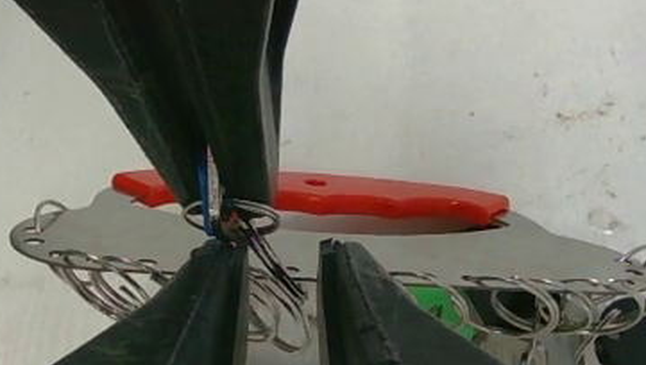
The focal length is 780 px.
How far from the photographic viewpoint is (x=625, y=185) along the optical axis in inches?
9.43

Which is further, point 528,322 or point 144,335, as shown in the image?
point 528,322

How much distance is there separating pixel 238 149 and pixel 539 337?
0.332ft

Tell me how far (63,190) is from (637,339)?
198mm

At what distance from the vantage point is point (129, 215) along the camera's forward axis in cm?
17.6

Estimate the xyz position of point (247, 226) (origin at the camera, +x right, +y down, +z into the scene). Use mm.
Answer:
(-14, 8, 140)

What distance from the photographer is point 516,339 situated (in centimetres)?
18.5

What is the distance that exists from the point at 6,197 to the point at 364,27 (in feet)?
0.49

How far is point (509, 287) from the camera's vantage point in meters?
0.17

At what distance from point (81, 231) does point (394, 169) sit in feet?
0.39

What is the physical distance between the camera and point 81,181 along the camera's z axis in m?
0.28

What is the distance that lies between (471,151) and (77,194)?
14.1 cm

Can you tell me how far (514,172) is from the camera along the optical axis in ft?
0.82

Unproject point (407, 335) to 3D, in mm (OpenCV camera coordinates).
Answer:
(10, 19, 97)

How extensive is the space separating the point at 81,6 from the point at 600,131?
19.6 centimetres

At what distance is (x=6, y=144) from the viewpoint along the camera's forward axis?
30.2 cm

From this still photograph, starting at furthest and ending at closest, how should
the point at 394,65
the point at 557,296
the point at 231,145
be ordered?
the point at 394,65 → the point at 557,296 → the point at 231,145

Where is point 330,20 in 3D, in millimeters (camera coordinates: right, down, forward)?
(3, -63, 301)

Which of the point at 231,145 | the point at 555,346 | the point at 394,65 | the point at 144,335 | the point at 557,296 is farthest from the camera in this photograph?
the point at 394,65

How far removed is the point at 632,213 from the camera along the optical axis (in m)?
0.23

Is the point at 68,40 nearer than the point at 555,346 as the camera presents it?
Yes

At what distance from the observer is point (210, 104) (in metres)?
0.11

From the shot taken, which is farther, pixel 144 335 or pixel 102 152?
pixel 102 152
